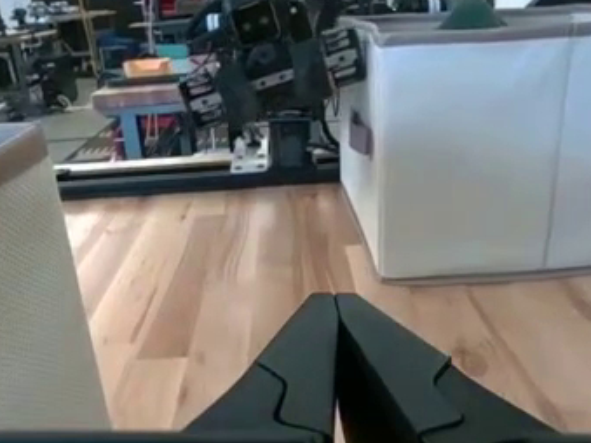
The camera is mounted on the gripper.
How far is the spot at pixel (337, 58) from me, looking through this camera, in centimetres?
55.0 centimetres.

How far is the spot at pixel (462, 131) from me, looking through this camera, in centimetres?
43.8 centimetres.

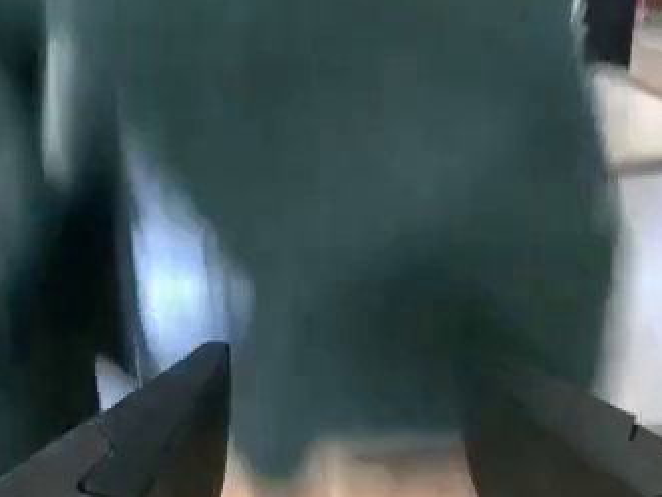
How far is the spot at pixel (375, 467) from me, looking through this camera, in centimetres?
46.2 centimetres.

How far is the spot at pixel (596, 45) from me, looking through this camera, in centimetres?
64.9 centimetres.

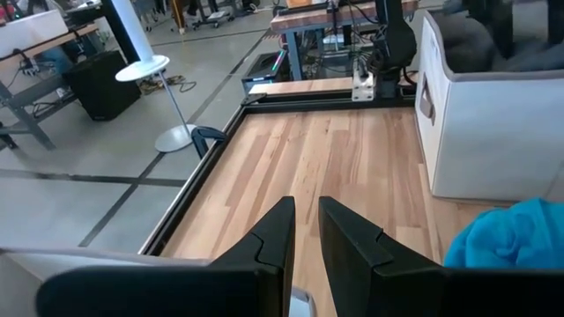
How far is the spot at pixel (544, 33) from me, looking through this camera, in centimetres?
34.0 centimetres.

How far is the spot at pixel (44, 155) from me, looking through this camera, in centimetres?
282.6 centimetres.

